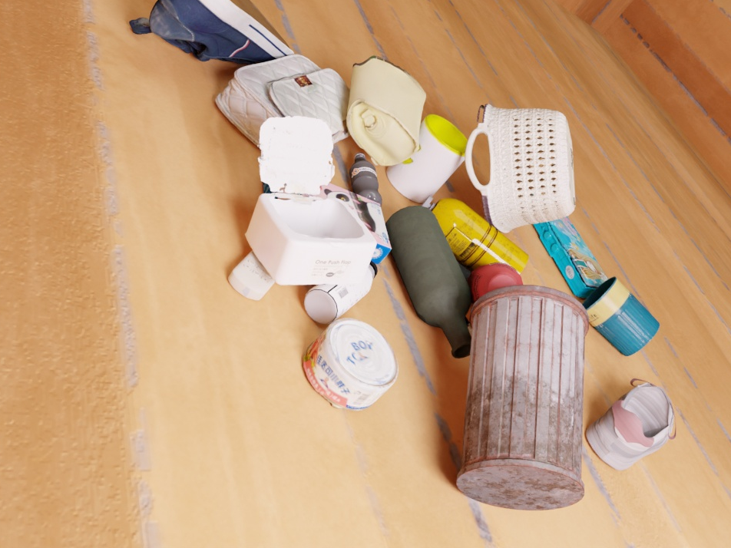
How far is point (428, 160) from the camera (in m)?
1.000
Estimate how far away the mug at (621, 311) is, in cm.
115.3
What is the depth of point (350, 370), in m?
0.669
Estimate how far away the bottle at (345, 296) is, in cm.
76.8
